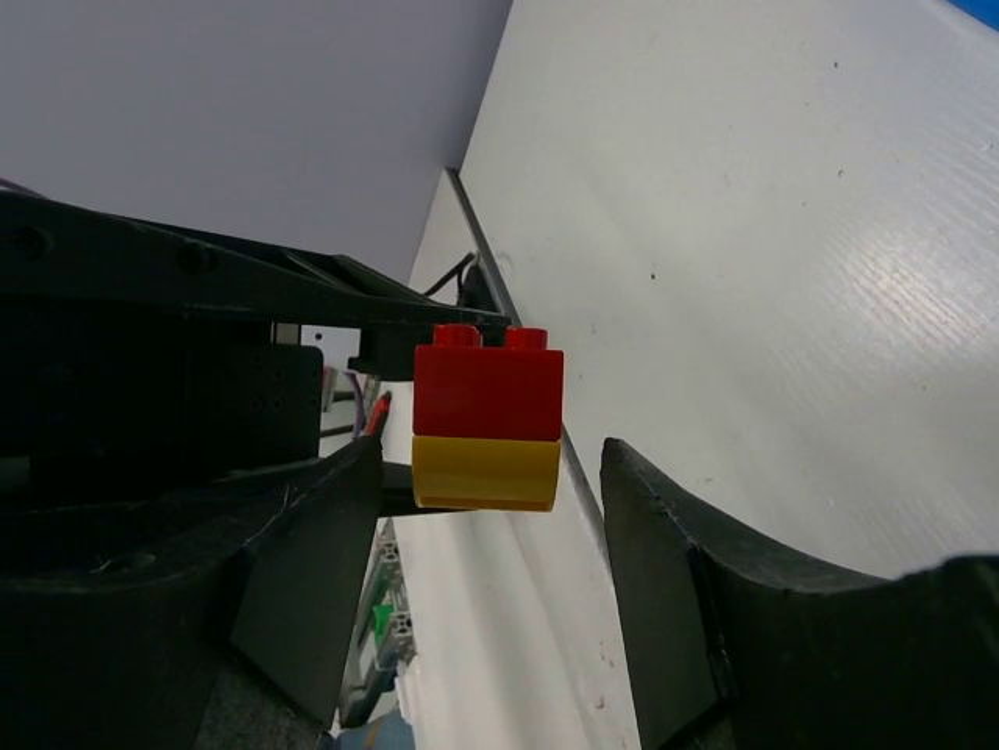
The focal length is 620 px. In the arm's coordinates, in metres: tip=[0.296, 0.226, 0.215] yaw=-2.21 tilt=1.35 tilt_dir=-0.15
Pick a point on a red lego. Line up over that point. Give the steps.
Red lego: pixel (479, 391)
Where the gripper would land: (978, 456)
Offset right in the image: about 0.028 m, ignoring height (the point only appears left of the landing spot because of the viewpoint)
Offset up in the image: about 0.009 m
Image right, in the arm's axes = (cos(yaw), sin(yaw)) = (cos(-2.21), sin(-2.21)) = (-0.597, -0.803)
Image up, in the arm's axes = (-sin(yaw), cos(yaw)) = (0.803, -0.597)
Move = offset right * image right + offset up * image up = 0.028 * (-0.597, -0.803) + 0.009 * (0.803, -0.597) = (-0.009, -0.028) m
New position = tip + move = (0.296, 0.226) + (-0.009, -0.028) = (0.287, 0.198) m
Length of the move = sqrt((-0.009)^2 + (-0.028)^2) = 0.029 m
Lined up already (within 0.02 m)? 0.029 >= 0.02, so no
